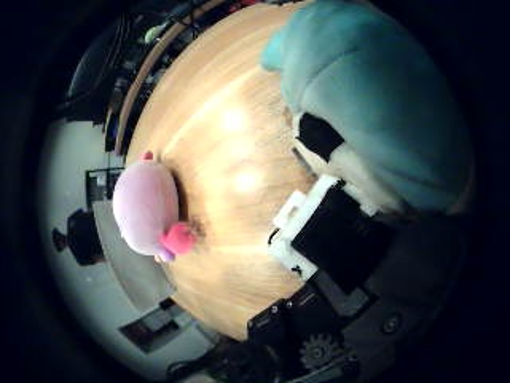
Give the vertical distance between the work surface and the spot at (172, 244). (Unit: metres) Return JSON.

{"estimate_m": 0.042}

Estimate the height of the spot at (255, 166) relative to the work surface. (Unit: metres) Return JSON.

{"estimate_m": 0.000}

